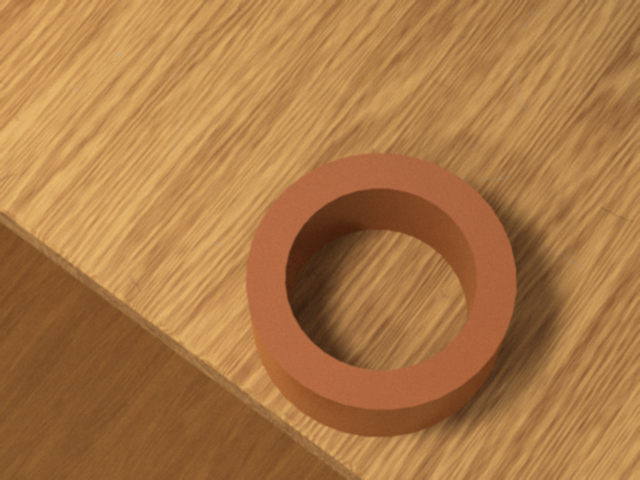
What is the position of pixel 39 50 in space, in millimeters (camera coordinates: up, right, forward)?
(86, -127, 702)

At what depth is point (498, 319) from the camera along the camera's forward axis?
606 mm

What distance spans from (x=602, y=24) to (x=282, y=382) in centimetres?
22.6

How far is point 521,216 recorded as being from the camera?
0.67m

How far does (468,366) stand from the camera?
0.60 meters

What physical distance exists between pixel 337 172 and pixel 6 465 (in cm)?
102.3

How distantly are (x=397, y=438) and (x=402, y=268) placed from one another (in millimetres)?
74

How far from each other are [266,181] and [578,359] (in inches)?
6.09

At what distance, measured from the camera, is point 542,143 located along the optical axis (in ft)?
2.24

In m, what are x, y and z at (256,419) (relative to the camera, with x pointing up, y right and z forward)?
(-0.183, -0.065, 1.579)

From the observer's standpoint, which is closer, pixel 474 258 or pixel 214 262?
pixel 474 258

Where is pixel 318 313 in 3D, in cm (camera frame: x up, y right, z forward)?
(-3.1, -0.1, 65.8)

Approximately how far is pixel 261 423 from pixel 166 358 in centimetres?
12.1

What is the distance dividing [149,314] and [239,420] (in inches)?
36.72

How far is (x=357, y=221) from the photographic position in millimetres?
659

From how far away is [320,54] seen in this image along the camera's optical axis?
0.70m

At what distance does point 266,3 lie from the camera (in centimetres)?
70.9

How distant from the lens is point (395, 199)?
0.64 meters

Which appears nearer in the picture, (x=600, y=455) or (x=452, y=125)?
(x=600, y=455)

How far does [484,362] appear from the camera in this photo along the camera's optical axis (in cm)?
60.1
